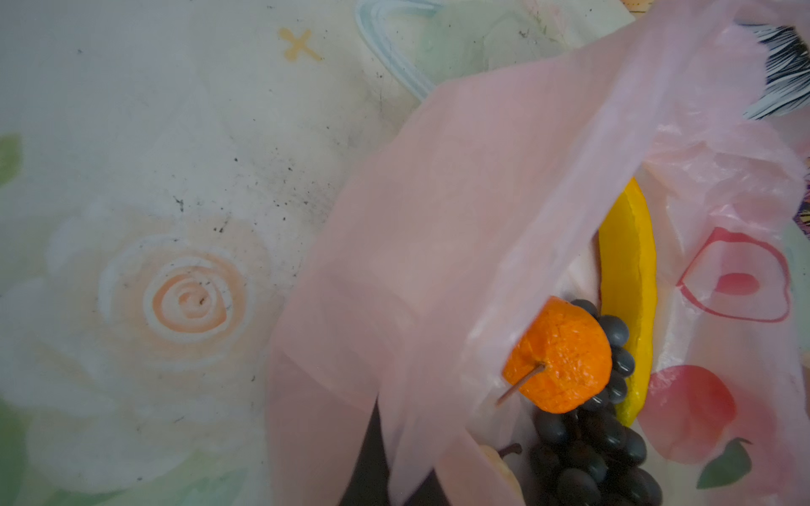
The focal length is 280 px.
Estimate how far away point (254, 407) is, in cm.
11.9
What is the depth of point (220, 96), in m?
0.136
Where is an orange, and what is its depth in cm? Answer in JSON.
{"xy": [563, 341], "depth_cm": 13.6}
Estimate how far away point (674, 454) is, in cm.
17.5
